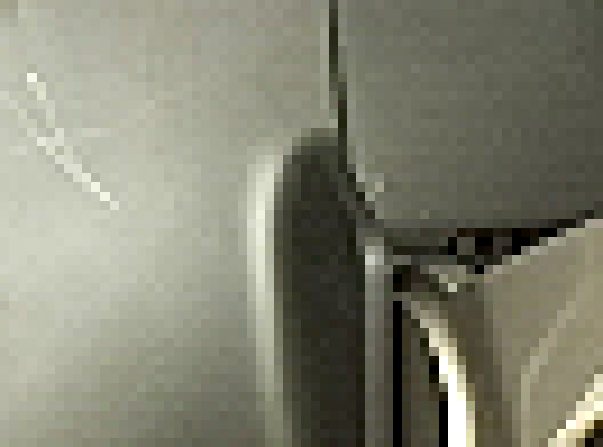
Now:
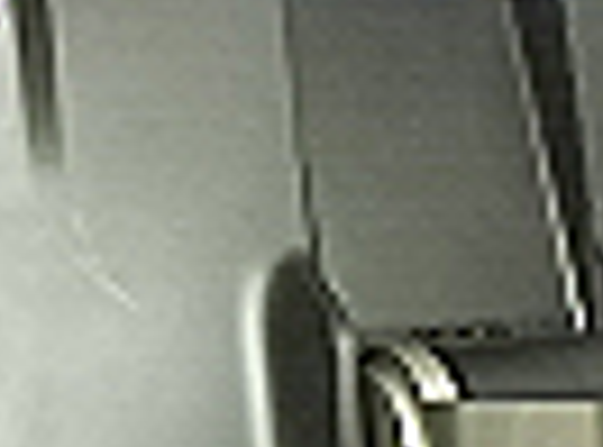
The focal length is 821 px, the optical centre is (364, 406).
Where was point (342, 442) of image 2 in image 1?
[364, 385]
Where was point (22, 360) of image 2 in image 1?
out of view
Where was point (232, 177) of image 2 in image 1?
[239, 29]
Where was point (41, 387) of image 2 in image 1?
out of view
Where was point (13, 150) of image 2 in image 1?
out of view
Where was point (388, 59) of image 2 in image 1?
out of view
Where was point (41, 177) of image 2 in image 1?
out of view
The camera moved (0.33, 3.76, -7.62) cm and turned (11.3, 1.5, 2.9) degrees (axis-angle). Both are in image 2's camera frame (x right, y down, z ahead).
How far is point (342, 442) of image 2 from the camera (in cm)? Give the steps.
In image 1: (364, 385)
Lens distortion: small
With the camera's turn undone = (364, 385) rotated by (-11.3, -1.5, -2.9) degrees = (345, 549)
Shift in y = 549 − 442 = 107 px
Pixels from centre = 549 − 406 = 143 px
Depth = (focal length × move down − pixels from centre × move ahead) ÷ shift = (821 × 3.76 − 143 × (-7.62)) ÷ 107 = (3086.96 − (-1089.66)) ÷ 107 = 4176.62 ÷ 107 = 39.0 cm
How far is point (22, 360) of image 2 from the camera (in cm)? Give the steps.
In image 1: out of view, so can't triangulate
Depth by eye ≈ 37.8 cm
